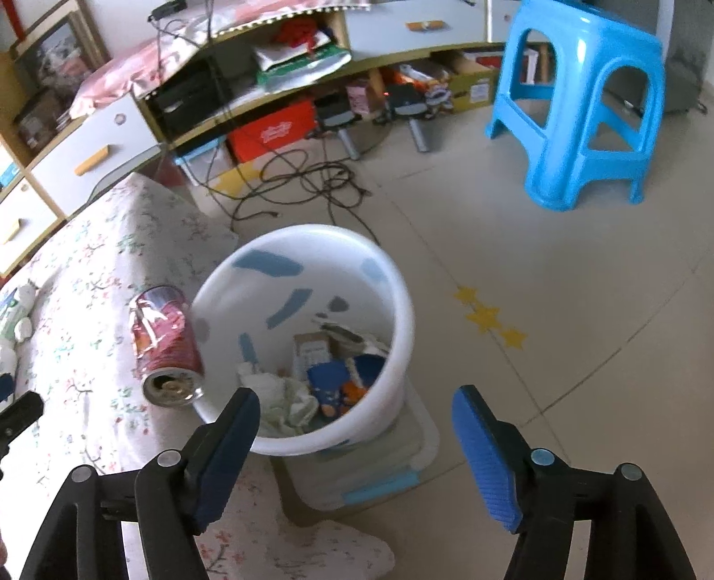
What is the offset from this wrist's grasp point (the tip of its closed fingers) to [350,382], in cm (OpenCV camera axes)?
(-0.7, 5.2, 19.8)

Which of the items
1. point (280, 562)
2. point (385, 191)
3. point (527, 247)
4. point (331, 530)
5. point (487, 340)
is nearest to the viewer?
point (280, 562)

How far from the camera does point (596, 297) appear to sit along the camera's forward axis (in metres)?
0.501

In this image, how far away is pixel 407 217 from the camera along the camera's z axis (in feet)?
2.161

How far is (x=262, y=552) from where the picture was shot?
0.171 metres

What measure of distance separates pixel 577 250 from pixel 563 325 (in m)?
0.196

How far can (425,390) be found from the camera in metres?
0.475

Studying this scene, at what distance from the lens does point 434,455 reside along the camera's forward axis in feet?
1.067

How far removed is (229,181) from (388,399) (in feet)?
2.721

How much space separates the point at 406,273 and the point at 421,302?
0.218 feet

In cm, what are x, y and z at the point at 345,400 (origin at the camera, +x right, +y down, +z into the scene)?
(-1.1, 10.5, 31.4)

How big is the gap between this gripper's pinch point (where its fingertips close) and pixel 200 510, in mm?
85

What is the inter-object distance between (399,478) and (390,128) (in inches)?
35.62

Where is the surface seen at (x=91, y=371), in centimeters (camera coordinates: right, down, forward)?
(-26.3, 7.2, 22.4)

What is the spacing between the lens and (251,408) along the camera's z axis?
0.097m

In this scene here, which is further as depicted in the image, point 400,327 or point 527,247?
point 527,247

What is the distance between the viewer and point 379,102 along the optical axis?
847 millimetres

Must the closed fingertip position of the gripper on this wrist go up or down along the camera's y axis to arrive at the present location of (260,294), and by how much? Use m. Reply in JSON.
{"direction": "up", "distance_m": 0.041}

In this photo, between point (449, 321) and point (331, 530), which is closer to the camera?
point (331, 530)

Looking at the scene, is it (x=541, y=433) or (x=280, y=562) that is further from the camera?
(x=541, y=433)

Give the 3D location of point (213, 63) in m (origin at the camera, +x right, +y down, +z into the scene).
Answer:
(-0.371, -0.611, 0.584)

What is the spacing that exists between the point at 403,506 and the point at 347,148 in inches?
31.41

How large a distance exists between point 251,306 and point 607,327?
0.617 metres

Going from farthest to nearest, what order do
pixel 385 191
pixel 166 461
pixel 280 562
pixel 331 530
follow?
pixel 385 191 > pixel 331 530 > pixel 280 562 > pixel 166 461

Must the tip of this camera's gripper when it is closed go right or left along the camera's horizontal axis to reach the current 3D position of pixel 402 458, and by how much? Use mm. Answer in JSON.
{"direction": "right", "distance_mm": 51}

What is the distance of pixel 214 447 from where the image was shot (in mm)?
72

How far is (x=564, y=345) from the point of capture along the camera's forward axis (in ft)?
1.539
